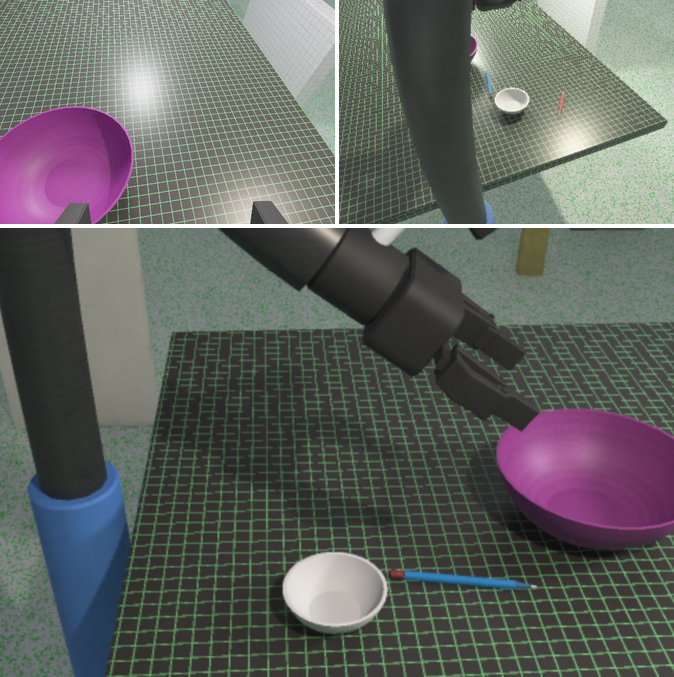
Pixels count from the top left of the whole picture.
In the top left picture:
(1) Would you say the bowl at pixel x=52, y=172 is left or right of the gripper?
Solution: My answer: left.
